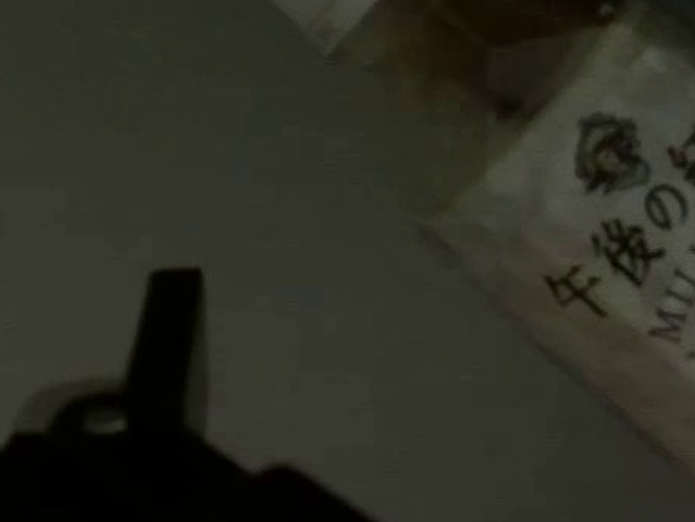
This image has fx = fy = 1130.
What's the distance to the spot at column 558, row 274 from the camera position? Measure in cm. Approximately 19.2 cm.
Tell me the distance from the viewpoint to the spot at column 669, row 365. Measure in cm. Approximately 19.5 cm.
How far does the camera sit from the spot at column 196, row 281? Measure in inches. Approximately 6.0 in.
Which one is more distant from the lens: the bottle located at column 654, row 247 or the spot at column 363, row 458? The spot at column 363, row 458.
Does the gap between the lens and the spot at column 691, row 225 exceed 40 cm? No.
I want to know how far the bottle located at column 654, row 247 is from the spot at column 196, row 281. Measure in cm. Approximately 8.1 cm.
